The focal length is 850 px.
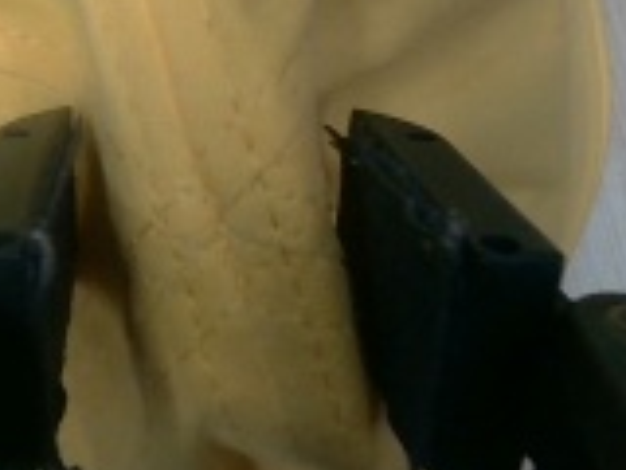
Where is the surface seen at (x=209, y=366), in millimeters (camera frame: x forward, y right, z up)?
(90, -11, -14)

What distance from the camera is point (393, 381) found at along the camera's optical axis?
3.58 inches

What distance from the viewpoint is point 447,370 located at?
0.268ft

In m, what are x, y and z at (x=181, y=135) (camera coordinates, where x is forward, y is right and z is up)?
(0.085, -0.013, 0.010)

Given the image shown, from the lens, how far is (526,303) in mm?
79

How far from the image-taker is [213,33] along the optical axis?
0.273ft

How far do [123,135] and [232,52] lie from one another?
0.55 inches

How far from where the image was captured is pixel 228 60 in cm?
8.4

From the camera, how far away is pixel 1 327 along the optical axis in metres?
0.072

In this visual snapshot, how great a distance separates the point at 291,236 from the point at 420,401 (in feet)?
0.065

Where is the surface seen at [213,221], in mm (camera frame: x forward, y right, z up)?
(87, -10, 1)

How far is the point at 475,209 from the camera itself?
8.3cm

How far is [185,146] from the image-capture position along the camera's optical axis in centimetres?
8.5

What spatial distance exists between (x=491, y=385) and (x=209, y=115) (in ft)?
0.118

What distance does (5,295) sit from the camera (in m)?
0.071
